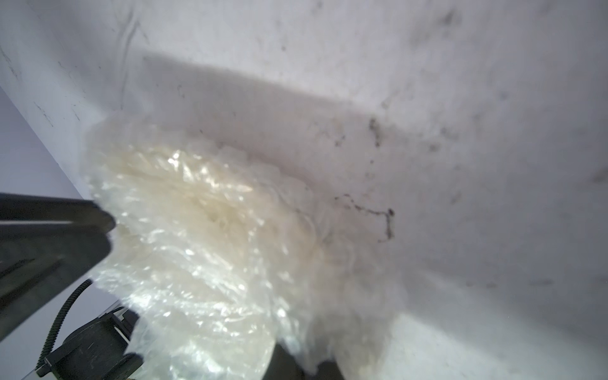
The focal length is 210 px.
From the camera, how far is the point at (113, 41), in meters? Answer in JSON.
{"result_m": 0.097}
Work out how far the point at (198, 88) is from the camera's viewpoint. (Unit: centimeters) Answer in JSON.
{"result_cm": 8.1}
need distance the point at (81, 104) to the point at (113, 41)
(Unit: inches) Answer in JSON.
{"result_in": 4.0}
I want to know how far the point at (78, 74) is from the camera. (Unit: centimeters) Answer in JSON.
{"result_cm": 13.7}
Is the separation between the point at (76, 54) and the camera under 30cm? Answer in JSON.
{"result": true}
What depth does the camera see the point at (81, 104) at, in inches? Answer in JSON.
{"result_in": 6.3}
